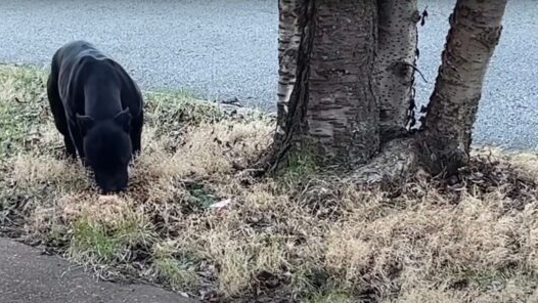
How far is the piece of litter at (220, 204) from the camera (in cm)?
516.0
